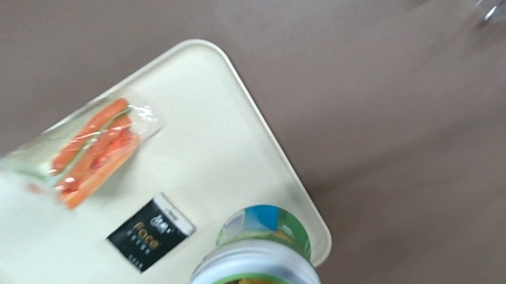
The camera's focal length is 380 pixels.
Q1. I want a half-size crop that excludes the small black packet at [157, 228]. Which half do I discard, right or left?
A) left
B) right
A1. A

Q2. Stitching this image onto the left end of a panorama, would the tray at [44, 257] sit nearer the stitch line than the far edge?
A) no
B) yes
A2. A

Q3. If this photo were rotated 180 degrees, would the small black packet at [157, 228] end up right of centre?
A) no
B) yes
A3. B

